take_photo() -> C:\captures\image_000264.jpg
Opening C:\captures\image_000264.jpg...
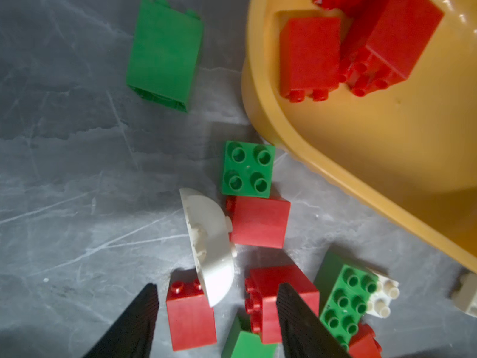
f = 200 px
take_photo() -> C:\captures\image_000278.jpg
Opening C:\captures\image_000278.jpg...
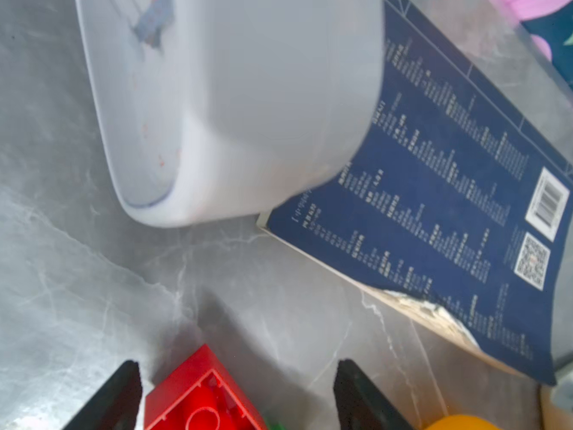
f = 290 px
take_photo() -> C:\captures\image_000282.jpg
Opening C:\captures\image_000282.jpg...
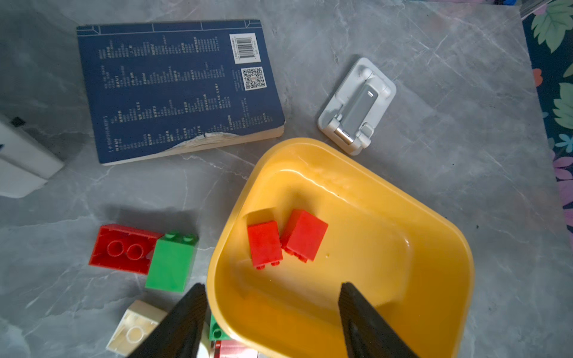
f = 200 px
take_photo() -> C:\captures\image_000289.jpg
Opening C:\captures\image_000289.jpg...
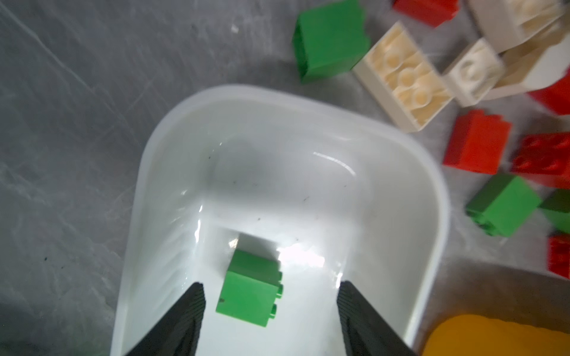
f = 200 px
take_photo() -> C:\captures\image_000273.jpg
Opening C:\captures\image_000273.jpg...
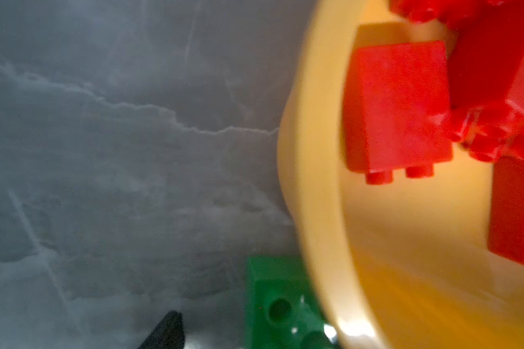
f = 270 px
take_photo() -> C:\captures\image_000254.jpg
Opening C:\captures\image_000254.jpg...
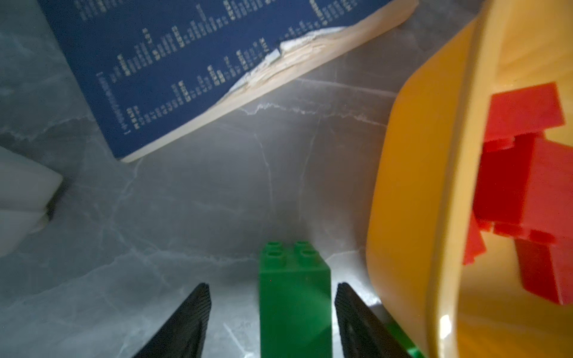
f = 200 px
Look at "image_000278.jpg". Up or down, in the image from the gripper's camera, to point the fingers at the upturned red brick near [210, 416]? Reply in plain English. In the picture, down.
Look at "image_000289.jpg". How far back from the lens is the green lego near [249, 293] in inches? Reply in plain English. Its depth is about 5.3 inches.
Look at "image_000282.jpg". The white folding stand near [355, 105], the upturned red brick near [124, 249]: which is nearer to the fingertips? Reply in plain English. The answer is the upturned red brick.
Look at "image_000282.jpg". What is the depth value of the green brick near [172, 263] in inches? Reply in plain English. Approximately 6.8 inches.
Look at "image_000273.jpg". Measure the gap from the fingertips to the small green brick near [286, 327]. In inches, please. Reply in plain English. It measures 0.5 inches.
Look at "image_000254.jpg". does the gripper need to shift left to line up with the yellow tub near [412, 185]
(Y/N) N
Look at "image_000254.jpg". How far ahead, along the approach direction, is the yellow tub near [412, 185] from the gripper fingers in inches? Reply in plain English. 0.3 inches in the pointing direction.
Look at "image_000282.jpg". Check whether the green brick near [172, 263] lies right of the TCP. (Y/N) N
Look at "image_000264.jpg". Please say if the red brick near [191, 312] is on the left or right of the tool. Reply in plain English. Left.
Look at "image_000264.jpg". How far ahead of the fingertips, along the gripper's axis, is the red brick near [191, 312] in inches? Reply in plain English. Approximately 0.9 inches.
